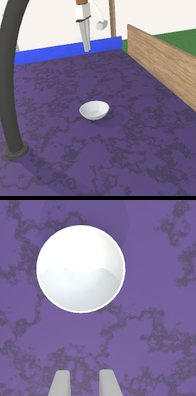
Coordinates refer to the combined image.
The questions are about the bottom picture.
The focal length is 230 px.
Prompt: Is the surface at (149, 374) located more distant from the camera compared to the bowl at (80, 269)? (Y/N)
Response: Y

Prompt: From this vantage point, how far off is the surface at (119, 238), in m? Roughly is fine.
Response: 0.40 m

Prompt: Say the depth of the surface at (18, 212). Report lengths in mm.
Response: 372 mm

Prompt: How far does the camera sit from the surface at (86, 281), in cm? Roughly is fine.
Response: 41 cm

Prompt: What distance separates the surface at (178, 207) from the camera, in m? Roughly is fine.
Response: 0.39 m

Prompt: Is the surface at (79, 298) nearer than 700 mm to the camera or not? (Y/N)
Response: Y

